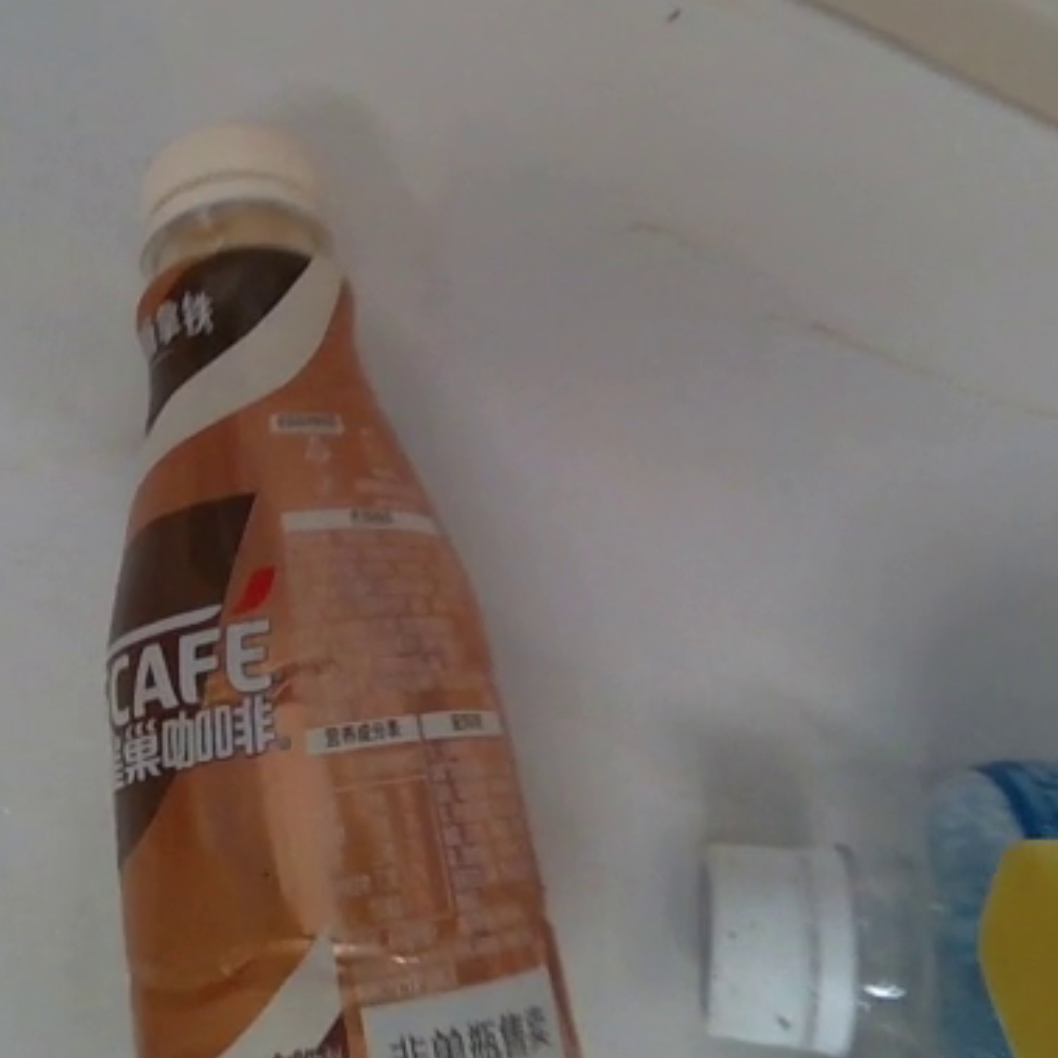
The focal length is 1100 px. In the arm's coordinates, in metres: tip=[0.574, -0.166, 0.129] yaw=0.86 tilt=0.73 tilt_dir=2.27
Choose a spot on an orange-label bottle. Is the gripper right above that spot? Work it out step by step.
Orange-label bottle: pixel (348, 983)
Where the gripper would land: (386, 868)
Offset right in the picture ≈ -0.005 m
Offset up in the picture ≈ -0.013 m
Picture right, in the arm's axes = (cos(yaw), sin(yaw)) = (cos(0.86), sin(0.86)) = (0.652, 0.758)
Picture up, in the arm's axes = (-sin(yaw), cos(yaw)) = (-0.758, 0.652)
Move = offset right × picture right + offset up × picture up = -0.005 × (0.652, 0.758) + (-0.013) × (-0.758, 0.652) = (0.007, -0.012) m
New position = tip + move = (0.574, -0.166) + (0.007, -0.012) = (0.581, -0.178) m
Length of the move = √(0.007² + (-0.012)²) = 0.014 m
Lined up (within 0.02 m)? 0.014 < 0.02, so yes
